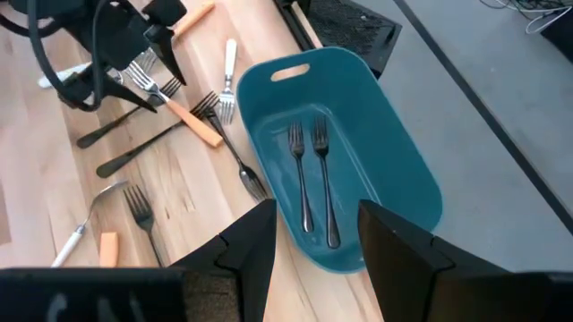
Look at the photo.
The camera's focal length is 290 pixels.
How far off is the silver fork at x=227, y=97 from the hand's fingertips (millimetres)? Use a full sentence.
Measured from the fingertips, the silver fork at x=227, y=97 is 410 millimetres away.

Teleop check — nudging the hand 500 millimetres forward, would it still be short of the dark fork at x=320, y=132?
No

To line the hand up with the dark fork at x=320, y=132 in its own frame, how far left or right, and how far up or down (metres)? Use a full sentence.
It's 0.037 metres right and 0.069 metres down in the gripper's frame.

